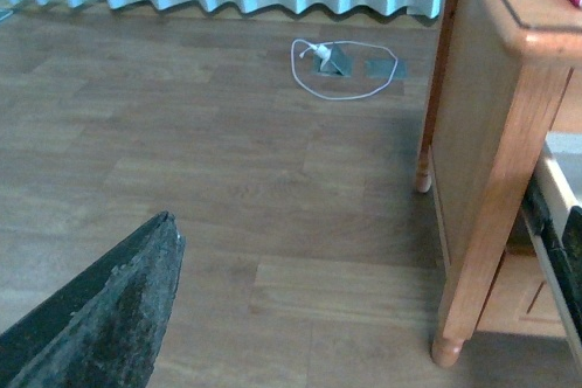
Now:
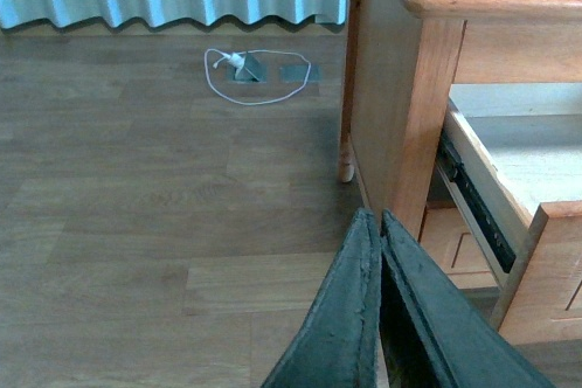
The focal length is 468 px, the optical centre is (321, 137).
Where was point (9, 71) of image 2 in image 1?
[114, 50]
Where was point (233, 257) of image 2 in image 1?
[301, 259]
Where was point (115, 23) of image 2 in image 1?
[209, 8]
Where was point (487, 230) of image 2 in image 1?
[572, 303]
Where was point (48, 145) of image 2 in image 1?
[141, 125]
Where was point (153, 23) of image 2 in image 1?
[245, 9]
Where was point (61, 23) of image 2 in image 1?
[160, 6]
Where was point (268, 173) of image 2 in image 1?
[343, 174]
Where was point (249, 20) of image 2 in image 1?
[339, 9]
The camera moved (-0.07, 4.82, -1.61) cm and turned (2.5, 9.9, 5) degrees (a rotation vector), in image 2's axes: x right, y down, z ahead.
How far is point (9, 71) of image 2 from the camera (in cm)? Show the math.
In image 1: (114, 50)
Lens distortion: small
Without the rotation = (114, 50) rotated by (-2.5, -9.9, -5) degrees = (3, 87)
Parallax in y = 87 - 71 = 16 px
Pixels from centre = 87 - 137 = -50 px
Depth = (focal length * move down - pixels from centre * move ahead) / parallax = (468 * 4.82 - (-50) * (-1.61)) / 16 = (2255.76 - 80.5) / 16 = 2175.26 / 16 = 136.0 cm
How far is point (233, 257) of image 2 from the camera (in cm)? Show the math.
In image 1: (301, 259)
Lens distortion: small
Without the rotation = (301, 259) rotated by (-2.5, -9.9, -5) degrees = (230, 289)
Parallax in y = 289 - 257 = 32 px
Pixels from centre = 289 - 137 = 152 px
Depth = (focal length * move down - pixels from centre * move ahead) / parallax = (468 * 4.82 - 152 * (-1.61)) / 32 = (2255.76 - (-244.72)) / 32 = 2500.48 / 32 = 78.1 cm
